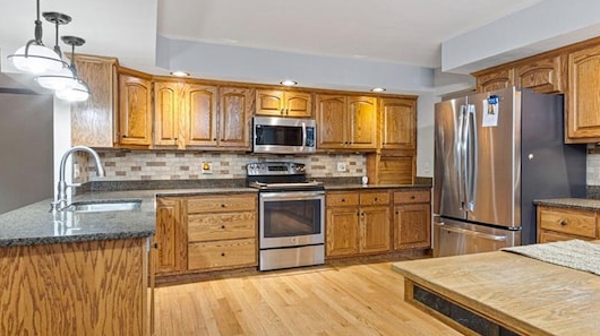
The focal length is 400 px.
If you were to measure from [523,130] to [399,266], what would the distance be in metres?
2.21

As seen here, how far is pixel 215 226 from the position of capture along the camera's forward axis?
12.3 feet

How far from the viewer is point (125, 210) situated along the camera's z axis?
7.39 ft

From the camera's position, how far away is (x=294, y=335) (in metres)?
2.52

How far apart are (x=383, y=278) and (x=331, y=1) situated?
246 centimetres

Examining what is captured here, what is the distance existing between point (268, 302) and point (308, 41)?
7.52 feet

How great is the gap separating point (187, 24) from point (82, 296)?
2.29 meters

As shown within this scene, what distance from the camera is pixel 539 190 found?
2.84 m

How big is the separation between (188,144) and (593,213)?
338 cm

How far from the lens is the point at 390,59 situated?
165 inches

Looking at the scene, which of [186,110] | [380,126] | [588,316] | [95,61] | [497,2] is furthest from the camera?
[380,126]

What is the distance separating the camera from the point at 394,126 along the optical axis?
15.6 feet

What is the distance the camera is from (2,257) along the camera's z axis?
1.54 m

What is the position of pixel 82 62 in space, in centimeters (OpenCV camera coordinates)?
(-177, -85, 330)

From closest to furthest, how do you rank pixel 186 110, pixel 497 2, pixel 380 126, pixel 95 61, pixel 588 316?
pixel 588 316 < pixel 497 2 < pixel 95 61 < pixel 186 110 < pixel 380 126

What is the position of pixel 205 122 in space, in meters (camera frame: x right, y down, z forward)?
(-0.95, -0.45, 4.02)

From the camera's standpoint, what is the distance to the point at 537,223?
2803 millimetres

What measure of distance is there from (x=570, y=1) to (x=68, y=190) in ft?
12.1

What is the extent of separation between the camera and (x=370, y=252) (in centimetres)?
434

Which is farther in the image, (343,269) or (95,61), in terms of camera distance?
(343,269)

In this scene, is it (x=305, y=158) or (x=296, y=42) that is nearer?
(x=296, y=42)

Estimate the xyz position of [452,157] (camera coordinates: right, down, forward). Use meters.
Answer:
(1.29, -0.09, 3.31)
